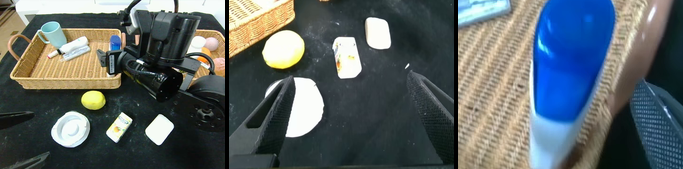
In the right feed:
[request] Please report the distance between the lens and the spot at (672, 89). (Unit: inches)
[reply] About 12.4 inches
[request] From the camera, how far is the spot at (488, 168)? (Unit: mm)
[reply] About 269 millimeters
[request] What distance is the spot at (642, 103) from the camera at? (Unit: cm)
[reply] About 13.2 centimeters
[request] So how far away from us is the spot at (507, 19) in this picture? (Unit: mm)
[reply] About 366 millimeters
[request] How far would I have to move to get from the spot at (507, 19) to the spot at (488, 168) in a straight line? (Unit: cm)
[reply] About 18.2 centimeters
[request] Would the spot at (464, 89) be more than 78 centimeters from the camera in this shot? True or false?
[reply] False
